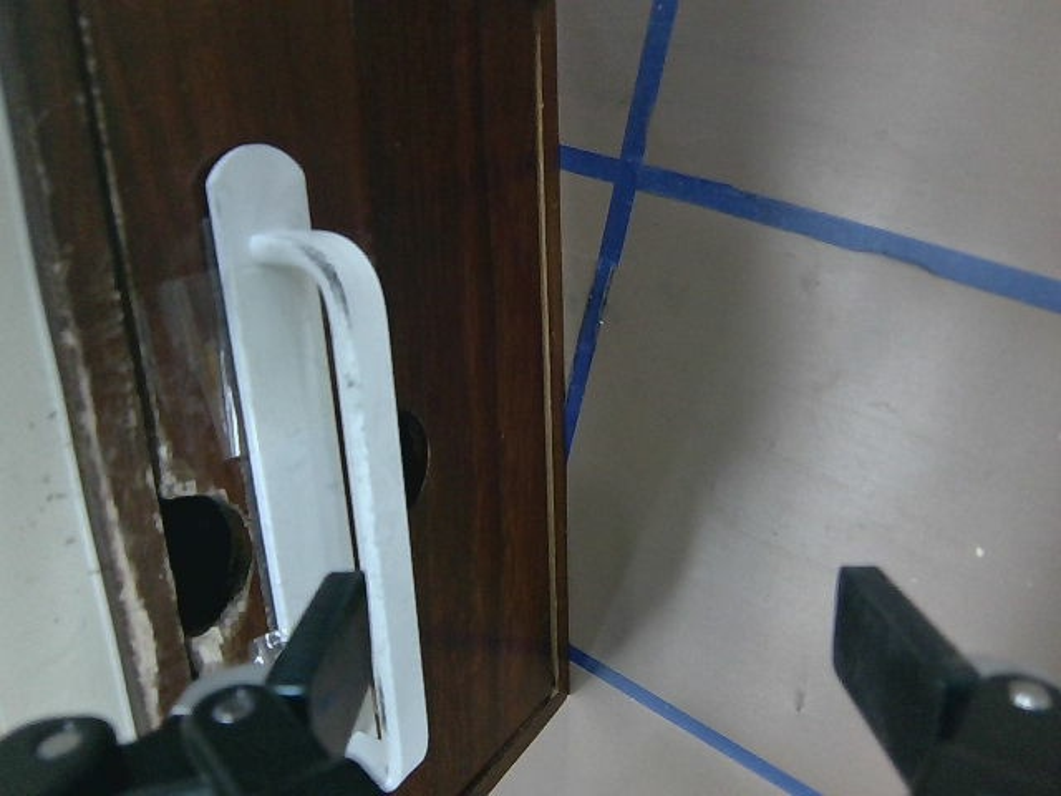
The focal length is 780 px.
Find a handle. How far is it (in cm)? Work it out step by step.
Pixel: (277, 264)
Endpoints: (252, 478), (399, 454)
Size in the image = √((399 − 252)² + (478 − 454)²) = 149 px
Physical size ≈ 4.0 cm
Depth = focal length × physical size ÷ size in the image = 780 × 4.0 ÷ 149 = 20.9 cm
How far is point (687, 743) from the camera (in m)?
0.371
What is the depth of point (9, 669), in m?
0.168
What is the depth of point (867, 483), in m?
0.290
